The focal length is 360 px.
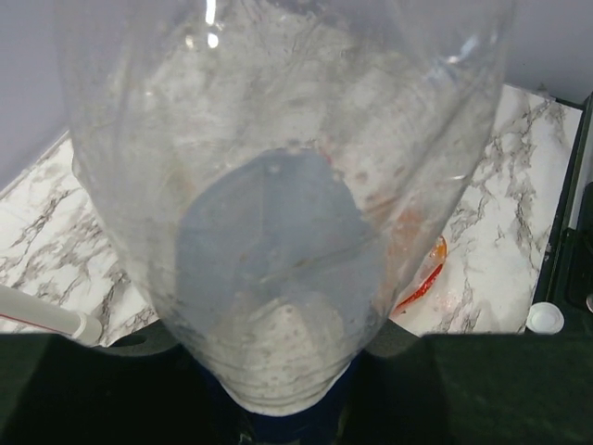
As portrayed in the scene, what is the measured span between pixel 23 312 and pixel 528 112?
0.729 m

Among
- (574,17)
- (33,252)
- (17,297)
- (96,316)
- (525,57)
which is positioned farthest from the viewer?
(525,57)

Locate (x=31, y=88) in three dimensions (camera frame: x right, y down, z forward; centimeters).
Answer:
(-38.2, -19.8, 51.3)

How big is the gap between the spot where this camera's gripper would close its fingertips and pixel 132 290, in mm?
375

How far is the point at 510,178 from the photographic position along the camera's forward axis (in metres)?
0.536

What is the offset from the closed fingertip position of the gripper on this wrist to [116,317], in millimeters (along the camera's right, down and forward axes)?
(-218, 92, 293)

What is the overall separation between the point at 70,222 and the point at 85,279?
0.092 meters

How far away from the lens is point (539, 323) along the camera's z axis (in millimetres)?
437

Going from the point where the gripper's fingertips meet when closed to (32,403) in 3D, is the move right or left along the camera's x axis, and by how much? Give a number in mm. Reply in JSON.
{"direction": "left", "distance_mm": 16}

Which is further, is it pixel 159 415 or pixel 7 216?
pixel 7 216

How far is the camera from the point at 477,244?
0.487 meters

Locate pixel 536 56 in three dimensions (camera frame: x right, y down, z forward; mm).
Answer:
(404, -292, 613)

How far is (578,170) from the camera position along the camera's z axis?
1.777 ft

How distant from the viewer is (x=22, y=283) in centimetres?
46.2

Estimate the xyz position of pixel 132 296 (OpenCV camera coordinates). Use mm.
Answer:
(-211, 87, 454)

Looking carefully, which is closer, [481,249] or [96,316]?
[96,316]

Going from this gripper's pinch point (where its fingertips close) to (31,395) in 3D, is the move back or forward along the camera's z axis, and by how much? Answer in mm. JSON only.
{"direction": "back", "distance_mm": 118}

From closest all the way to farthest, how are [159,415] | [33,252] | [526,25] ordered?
[159,415]
[33,252]
[526,25]

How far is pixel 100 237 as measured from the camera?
491 mm

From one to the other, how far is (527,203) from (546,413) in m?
0.576

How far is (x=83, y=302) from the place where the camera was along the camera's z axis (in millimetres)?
451

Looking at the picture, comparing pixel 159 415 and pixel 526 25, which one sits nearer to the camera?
pixel 159 415

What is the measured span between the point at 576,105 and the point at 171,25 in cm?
67.6

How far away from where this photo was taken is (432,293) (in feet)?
1.498

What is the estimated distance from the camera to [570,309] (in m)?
0.446

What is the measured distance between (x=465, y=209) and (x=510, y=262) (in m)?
0.092

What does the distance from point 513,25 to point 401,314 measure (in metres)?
0.515
